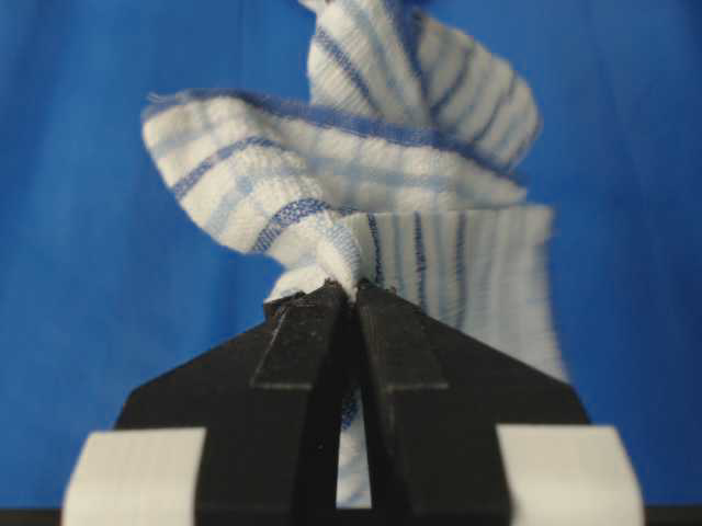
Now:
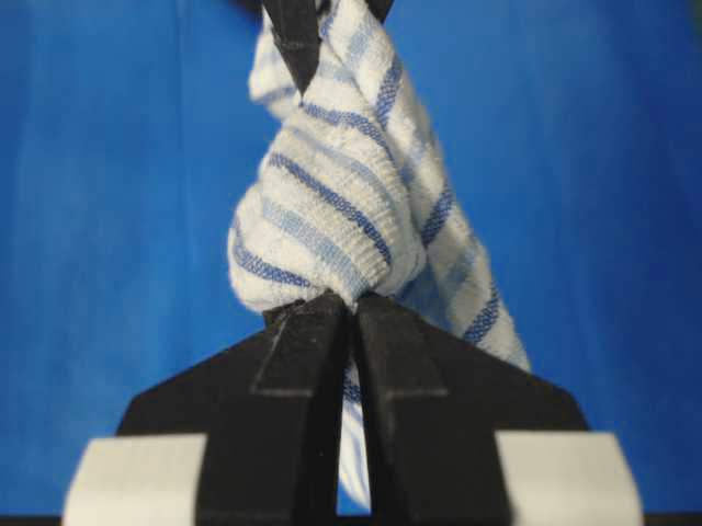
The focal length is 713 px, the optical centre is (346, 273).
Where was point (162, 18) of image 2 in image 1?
out of view
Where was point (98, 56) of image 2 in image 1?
[167, 17]
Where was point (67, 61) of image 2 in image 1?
[137, 21]
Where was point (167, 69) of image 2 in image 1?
[234, 30]
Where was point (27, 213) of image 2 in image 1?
[83, 162]
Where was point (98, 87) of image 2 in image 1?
[164, 45]
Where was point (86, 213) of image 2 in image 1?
[141, 164]
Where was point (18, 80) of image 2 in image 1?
[87, 37]
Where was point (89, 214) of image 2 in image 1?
[144, 165]
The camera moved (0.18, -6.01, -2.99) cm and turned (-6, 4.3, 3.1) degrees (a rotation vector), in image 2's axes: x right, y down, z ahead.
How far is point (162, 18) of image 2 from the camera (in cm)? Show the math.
Match in image 1: out of view, so can't triangulate
Depth by eye ≈ 43.8 cm
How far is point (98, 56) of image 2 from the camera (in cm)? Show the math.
Match in image 1: (167, 17)
Lens distortion: small
With the camera's turn undone = (167, 17) rotated by (6, -4.3, -3.1) degrees = (83, -66)
Shift in y = -66 − 56 = -122 px
Pixels from centre = -66 − 273 = -339 px
Depth = (focal length × move down − pixels from centre × move ahead) / shift = (713 × (-6.01) − (-339) × (-2.99)) / (-122) = (-4285.13 − 1013.61) / (-122) = -5298.74 / (-122) = 43.4 cm
